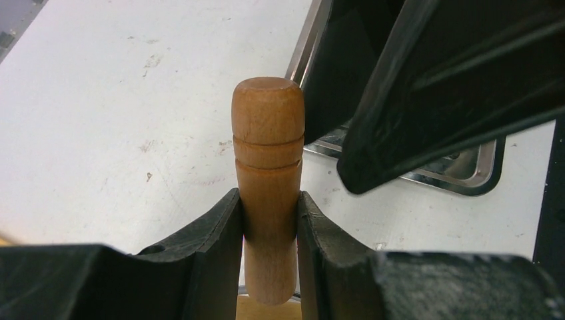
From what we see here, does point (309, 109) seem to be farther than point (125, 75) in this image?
No

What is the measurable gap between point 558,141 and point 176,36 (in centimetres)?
48.7

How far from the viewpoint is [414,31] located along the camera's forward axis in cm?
7.7

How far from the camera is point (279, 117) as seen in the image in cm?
10.2

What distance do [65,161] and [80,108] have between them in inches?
2.83

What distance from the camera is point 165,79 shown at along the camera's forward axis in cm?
37.7

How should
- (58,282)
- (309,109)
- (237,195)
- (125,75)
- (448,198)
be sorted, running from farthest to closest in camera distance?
(125,75) > (448,198) > (309,109) > (237,195) > (58,282)

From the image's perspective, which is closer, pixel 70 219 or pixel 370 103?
pixel 370 103

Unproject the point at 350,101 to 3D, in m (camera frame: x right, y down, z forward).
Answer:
(0.038, -0.034, 0.158)

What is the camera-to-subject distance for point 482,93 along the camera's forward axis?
8.3 cm

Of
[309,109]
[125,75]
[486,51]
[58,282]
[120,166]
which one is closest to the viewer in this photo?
[58,282]

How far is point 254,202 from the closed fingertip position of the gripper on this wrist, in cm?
3.0

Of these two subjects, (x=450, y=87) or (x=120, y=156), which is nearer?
(x=450, y=87)

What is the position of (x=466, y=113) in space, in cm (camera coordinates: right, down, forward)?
(5.5, -1.5, 8.5)

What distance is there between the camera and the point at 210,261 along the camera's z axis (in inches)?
2.80

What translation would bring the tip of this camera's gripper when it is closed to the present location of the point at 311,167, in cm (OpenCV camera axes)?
(4.0, -1.2, 18.3)

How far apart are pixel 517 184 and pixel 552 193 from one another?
35 mm

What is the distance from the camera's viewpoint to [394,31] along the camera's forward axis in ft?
0.265

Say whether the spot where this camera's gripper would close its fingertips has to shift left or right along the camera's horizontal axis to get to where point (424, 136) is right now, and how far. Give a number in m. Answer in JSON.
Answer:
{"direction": "right", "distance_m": 0.048}

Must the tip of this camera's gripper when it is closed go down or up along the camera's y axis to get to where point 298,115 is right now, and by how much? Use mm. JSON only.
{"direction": "up", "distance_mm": 35}

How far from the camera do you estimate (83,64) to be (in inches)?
15.43

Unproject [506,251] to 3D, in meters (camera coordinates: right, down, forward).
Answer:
(0.233, 0.091, 0.294)

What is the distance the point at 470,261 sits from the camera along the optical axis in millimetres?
33

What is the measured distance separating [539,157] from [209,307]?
1.299ft

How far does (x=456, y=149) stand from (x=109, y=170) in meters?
0.367

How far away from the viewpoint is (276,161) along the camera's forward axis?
11.0 centimetres

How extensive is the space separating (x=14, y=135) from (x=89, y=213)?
156mm
